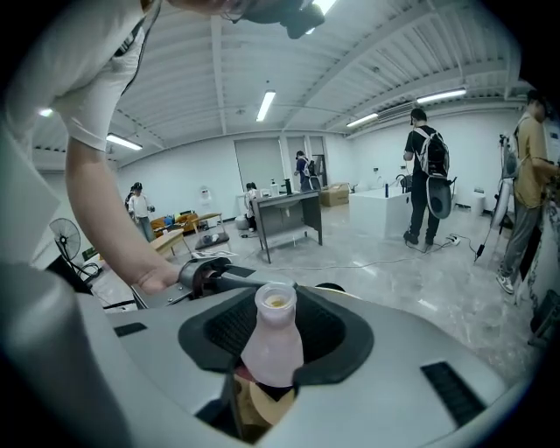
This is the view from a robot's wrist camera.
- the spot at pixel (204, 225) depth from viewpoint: 372.4 centimeters
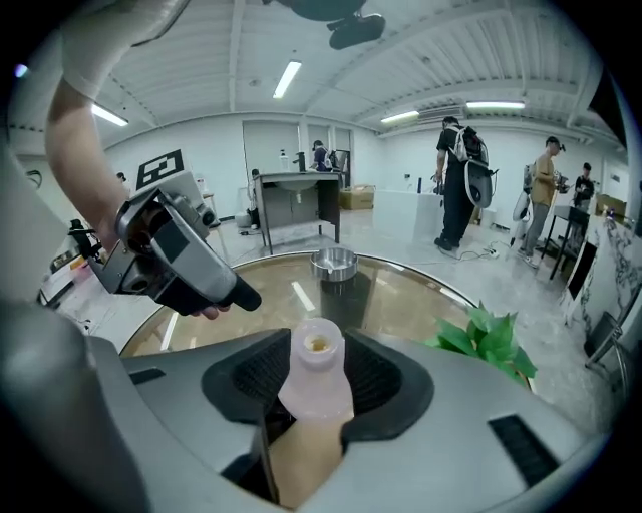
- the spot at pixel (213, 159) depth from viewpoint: 295.3 centimeters
